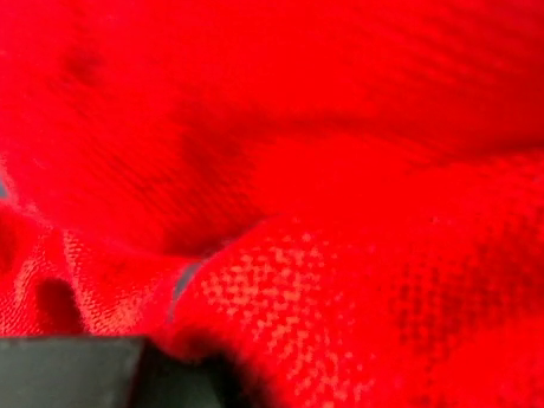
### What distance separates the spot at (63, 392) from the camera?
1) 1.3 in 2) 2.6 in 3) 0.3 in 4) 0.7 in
1

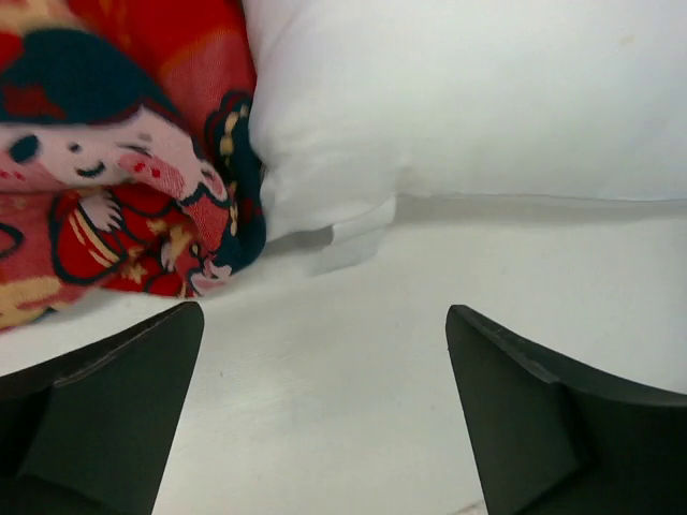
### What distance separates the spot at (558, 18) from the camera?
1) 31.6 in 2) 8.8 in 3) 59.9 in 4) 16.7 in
2

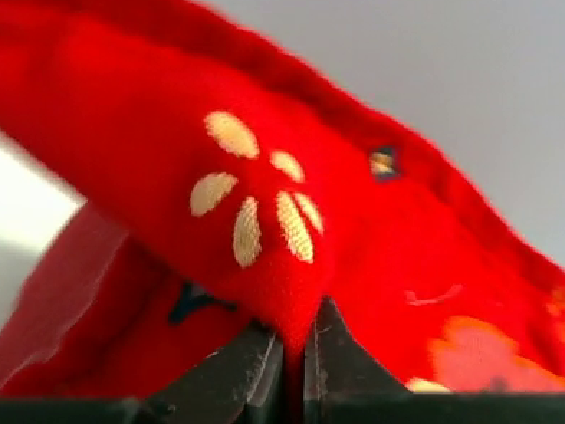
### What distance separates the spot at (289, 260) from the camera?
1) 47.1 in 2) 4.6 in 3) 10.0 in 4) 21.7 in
2

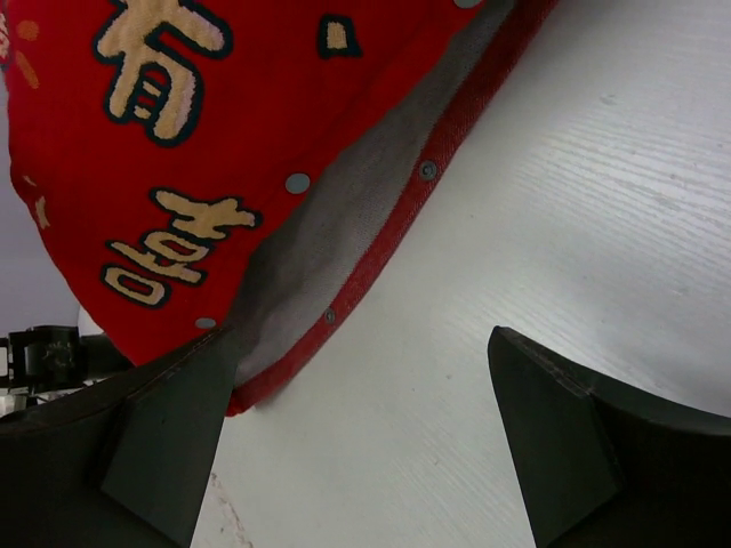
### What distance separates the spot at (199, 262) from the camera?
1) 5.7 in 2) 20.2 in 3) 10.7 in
3

